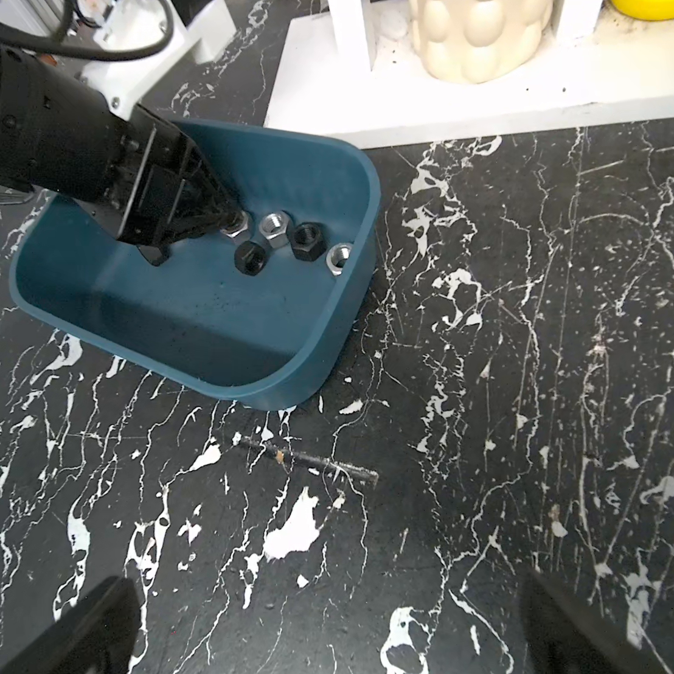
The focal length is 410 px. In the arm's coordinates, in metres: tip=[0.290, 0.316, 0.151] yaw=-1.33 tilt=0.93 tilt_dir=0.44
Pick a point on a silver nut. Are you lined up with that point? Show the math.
Silver nut: at (277, 222)
Spot straight below the gripper: (399, 582)
Gap right in the image ~ -0.078 m
Gap up in the image ~ 0.233 m
Image right, in the arm's axes = (cos(yaw), sin(yaw)) = (cos(-1.33), sin(-1.33)) = (0.238, -0.971)
Image up, in the arm's axes = (-sin(yaw), cos(yaw)) = (0.971, 0.238)
Move = gap right * image right + gap up * image up = -0.078 * (0.238, -0.971) + 0.233 * (0.971, 0.238) = (0.208, 0.131) m
Target = tip + move = (0.290, 0.316) + (0.208, 0.131) = (0.498, 0.447) m
Distance to move = sqrt(0.208**2 + 0.131**2) = 0.246 m
Lined up (within 0.02 m)? 0.246 >= 0.02, so no
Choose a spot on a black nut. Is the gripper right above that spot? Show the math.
Black nut: at (309, 244)
Spot straight below the gripper: (399, 582)
Gap right in the image ~ -0.049 m
Gap up in the image ~ 0.203 m
Image right, in the arm's axes = (cos(yaw), sin(yaw)) = (cos(-1.33), sin(-1.33)) = (0.238, -0.971)
Image up, in the arm's axes = (-sin(yaw), cos(yaw)) = (0.971, 0.238)
Move = gap right * image right + gap up * image up = -0.049 * (0.238, -0.971) + 0.203 * (0.971, 0.238) = (0.185, 0.096) m
Target = tip + move = (0.290, 0.316) + (0.185, 0.096) = (0.475, 0.412) m
Distance to move = sqrt(0.185**2 + 0.096**2) = 0.208 m
Lined up (within 0.02 m)? 0.208 >= 0.02, so no
